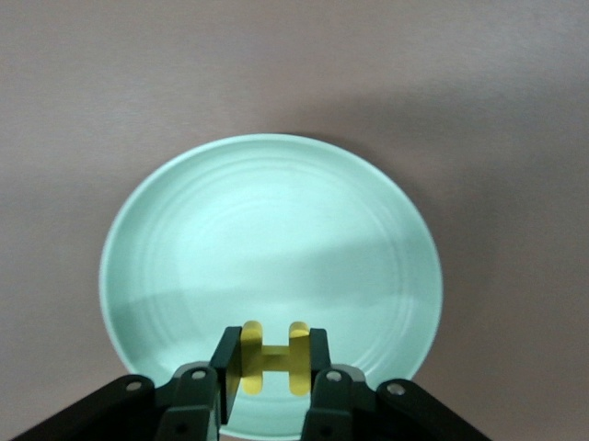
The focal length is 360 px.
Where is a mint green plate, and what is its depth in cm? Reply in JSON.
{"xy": [277, 230], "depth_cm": 22.0}
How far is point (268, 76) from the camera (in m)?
0.200
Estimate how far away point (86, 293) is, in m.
0.236
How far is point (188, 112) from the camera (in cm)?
20.5
